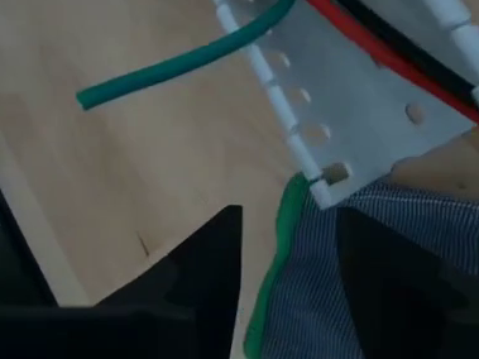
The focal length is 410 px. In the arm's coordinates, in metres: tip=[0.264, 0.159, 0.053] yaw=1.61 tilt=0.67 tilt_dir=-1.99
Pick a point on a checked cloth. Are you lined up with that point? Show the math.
Checked cloth: at (436, 223)
Going straight down, the gripper lands at: (358, 195)
Error right in the image ≈ 0.029 m
Error up in the image ≈ -0.002 m
Image right, in the arm's axes = (cos(yaw), sin(yaw)) = (cos(1.61), sin(1.61)) = (-0.039, 0.999)
Image up, in the arm's axes = (-sin(yaw), cos(yaw)) = (-0.999, -0.039)
Move = error right × image right + error up × image up = 0.029 × (-0.039, 0.999) + (-0.002) × (-0.999, -0.039) = (0.001, 0.029) m
Goal = tip + move = (0.264, 0.159) + (0.001, 0.029) = (0.265, 0.188) m
Length of the move = √(0.001² + 0.029²) = 0.029 m
Lined up (within 0.02 m)? 0.029 ≥ 0.02, so no
